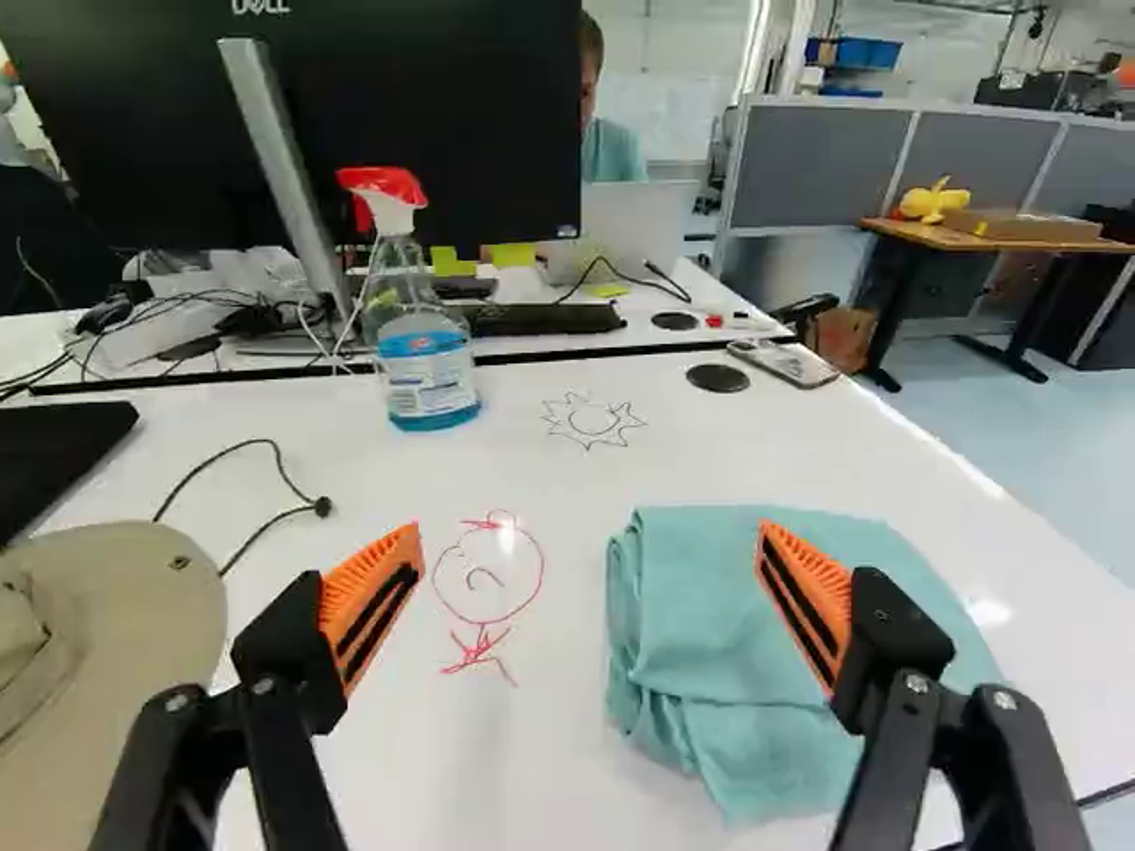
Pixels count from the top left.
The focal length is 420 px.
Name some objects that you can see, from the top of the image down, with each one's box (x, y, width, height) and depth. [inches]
black computer monitor: [0, 0, 580, 248], 23.0 in
blue plastic bin: [835, 37, 38, 30], 151.4 in
blue plastic bin: [869, 39, 34, 30], 152.0 in
teal cloth: [582, 117, 65, 66], 43.2 in
spray bottle: [337, 167, 144, 264], 17.8 in
yellow plush toy: [899, 176, 71, 47], 71.3 in
silver laptop: [537, 181, 164, 104], 34.8 in
cardboard box: [942, 209, 161, 34], 63.5 in
yellow sticky note: [489, 243, 47, 26], 30.7 in
yellow sticky note: [431, 246, 46, 31], 29.0 in
smartphone: [727, 339, 114, 51], 24.4 in
teal cloth: [607, 505, 393, 318], 9.9 in

